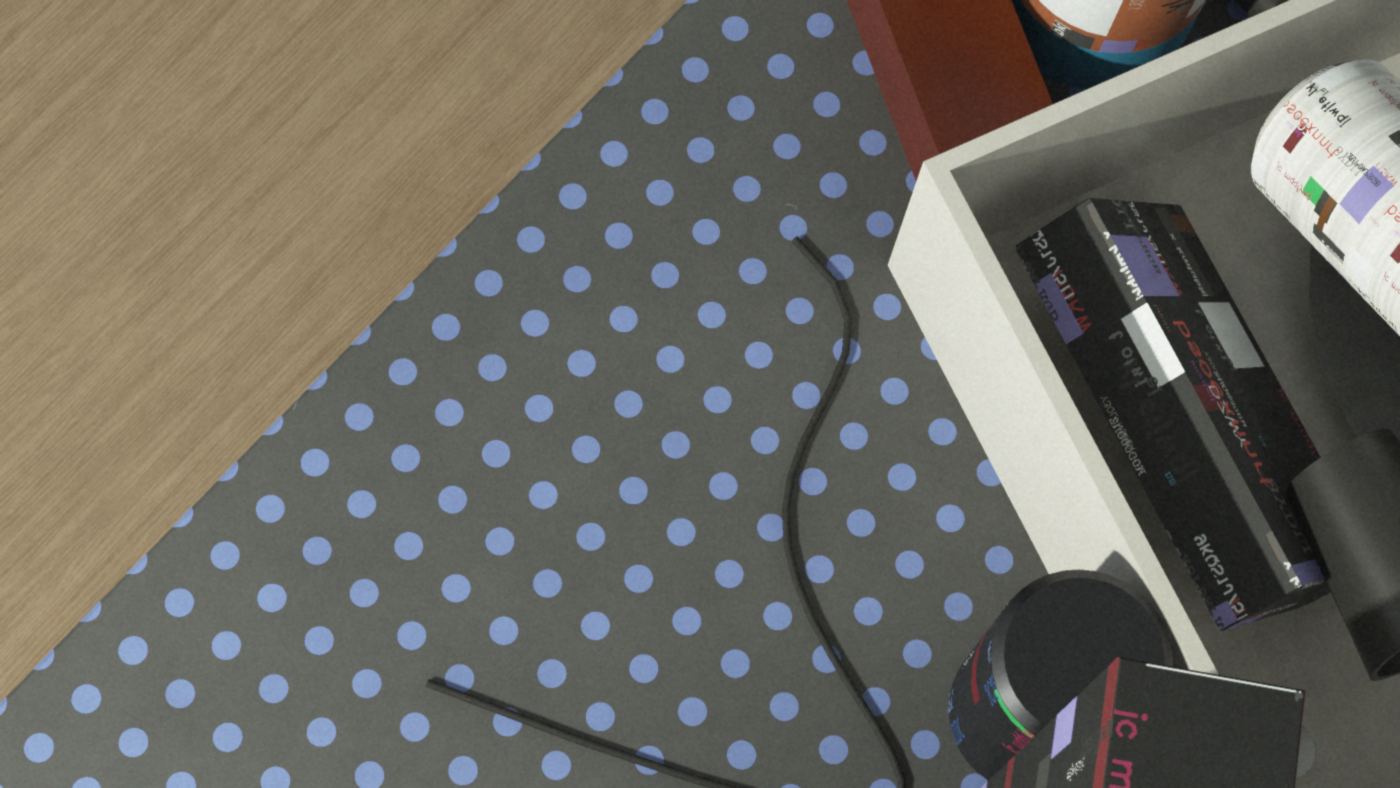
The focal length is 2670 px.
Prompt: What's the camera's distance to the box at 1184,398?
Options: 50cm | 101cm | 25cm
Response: 101cm

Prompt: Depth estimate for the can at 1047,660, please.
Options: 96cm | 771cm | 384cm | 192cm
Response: 96cm

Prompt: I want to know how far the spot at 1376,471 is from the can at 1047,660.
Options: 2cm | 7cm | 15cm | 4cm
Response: 15cm

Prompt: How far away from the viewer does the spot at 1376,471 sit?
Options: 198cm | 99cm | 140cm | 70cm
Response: 99cm

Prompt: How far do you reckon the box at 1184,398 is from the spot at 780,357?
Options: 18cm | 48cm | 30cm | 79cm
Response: 18cm

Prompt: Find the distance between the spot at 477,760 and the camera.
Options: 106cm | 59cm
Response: 106cm

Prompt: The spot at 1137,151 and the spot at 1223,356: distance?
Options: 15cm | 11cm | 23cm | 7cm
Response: 11cm

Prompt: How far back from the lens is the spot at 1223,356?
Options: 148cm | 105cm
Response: 105cm

